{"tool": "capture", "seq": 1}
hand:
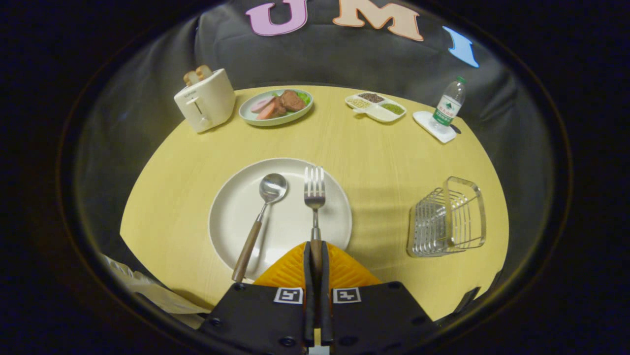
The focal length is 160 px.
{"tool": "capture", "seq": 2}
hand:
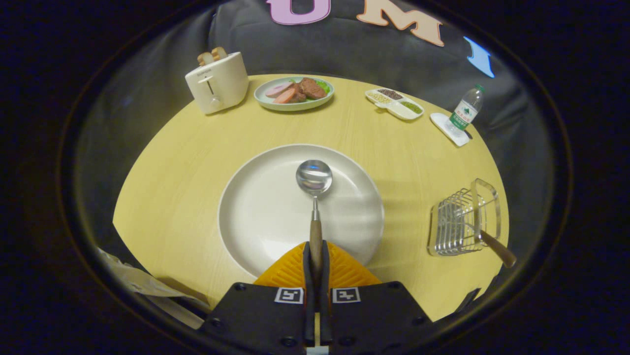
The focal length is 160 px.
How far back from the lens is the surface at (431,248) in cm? 17.7 centimeters.
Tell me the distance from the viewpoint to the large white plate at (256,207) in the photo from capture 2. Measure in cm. 21.7 centimeters.
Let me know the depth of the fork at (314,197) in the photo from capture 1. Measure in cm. 16.9 centimeters.
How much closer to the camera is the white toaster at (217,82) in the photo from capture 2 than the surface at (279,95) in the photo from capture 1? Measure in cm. 19.3 centimeters.
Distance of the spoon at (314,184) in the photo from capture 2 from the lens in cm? 20.0 centimeters.
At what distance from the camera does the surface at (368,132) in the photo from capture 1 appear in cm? 35.7 centimeters.
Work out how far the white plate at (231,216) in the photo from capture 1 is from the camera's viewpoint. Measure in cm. 24.0 centimeters.
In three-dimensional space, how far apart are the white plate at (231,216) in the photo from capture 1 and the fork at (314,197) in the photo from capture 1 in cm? 16.5 centimeters.
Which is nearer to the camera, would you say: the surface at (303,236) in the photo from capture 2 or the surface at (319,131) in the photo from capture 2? The surface at (303,236) in the photo from capture 2.
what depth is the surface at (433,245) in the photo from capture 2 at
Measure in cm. 17.5 centimeters.
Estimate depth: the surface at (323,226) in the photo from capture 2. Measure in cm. 20.8 centimeters.
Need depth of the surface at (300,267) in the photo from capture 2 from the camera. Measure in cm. 9.6 centimeters.
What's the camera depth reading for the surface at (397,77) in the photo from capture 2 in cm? 45.4 centimeters.
